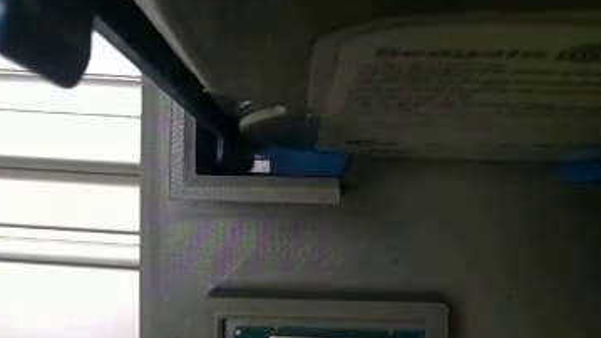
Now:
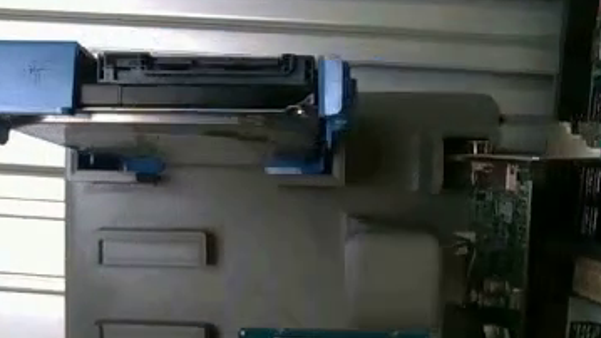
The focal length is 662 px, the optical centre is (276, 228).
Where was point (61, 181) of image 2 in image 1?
[131, 193]
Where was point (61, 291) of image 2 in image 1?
out of view
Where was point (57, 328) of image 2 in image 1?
out of view
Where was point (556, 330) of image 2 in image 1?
out of view
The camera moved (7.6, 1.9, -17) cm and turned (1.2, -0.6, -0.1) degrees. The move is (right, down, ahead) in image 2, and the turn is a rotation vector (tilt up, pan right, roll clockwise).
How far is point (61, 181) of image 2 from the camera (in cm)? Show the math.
In image 1: (131, 193)
Lens distortion: small
With the camera's turn undone = (131, 193) rotated by (-1.2, 0.6, 0.1) degrees = (138, 207)
Disparity in x = 138 − 61 = 77 px
Pixels from centre = 138 − 276 = -138 px
Depth = (focal length × move right − pixels from centre × move ahead) / disparity = (662 × 7.6 − (-138) × (-17)) / 77 = (5031.2 − 2346) / 77 = 2685.2 / 77 = 34.9 cm
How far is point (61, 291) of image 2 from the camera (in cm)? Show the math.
In image 1: out of view, so can't triangulate
Depth by eye ≈ 34.7 cm
